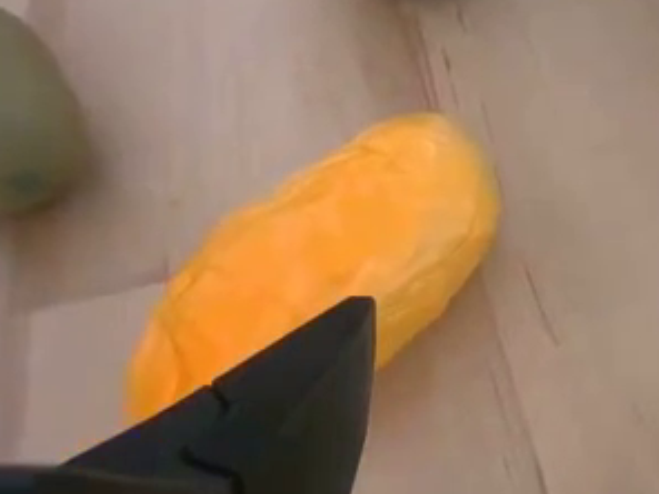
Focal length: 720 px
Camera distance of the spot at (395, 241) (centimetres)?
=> It's 17.7 cm away.
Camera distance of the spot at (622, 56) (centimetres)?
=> It's 25.0 cm away.
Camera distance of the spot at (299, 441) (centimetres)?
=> It's 7.5 cm away.
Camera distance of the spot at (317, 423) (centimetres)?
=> It's 8.0 cm away.
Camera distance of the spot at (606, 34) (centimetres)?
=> It's 25.6 cm away.
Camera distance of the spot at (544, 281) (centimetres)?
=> It's 21.4 cm away.
